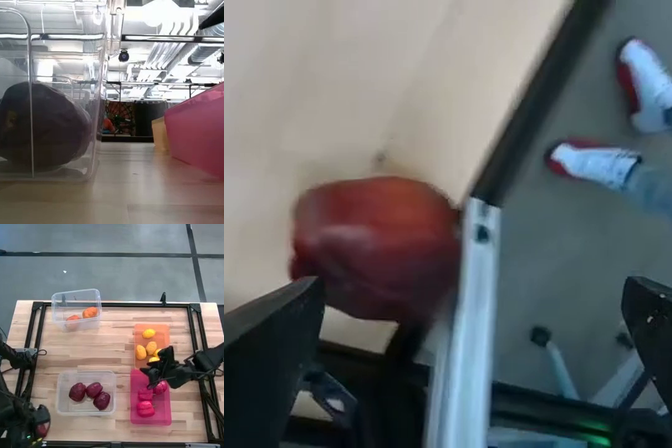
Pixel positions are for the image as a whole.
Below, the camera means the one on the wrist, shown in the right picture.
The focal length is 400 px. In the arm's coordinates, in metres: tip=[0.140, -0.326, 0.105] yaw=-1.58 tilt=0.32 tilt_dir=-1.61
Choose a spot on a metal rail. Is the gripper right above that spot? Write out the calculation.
Metal rail: at (468, 325)
Spot straight below the gripper: (422, 228)
Error right in the picture ≈ 0.021 m
Error up in the picture ≈ -0.051 m
Picture right, in the arm's axes = (cos(yaw), sin(yaw)) = (cos(-1.58), sin(-1.58)) = (-0.009, -1.000)
Picture up, in the arm's axes = (-sin(yaw), cos(yaw)) = (1.000, -0.009)
Move = error right · picture right + error up · picture up = 0.021 · (-0.009, -1.000) + (-0.051) · (1.000, -0.009) = (-0.051, -0.021) m
Target = tip + move = (0.140, -0.326) + (-0.051, -0.021) = (0.089, -0.347) m
Length of the move = √((-0.051)² + (-0.021)²) = 0.055 m
Lined up (within 0.02 m)? 0.055 ≥ 0.02, so no
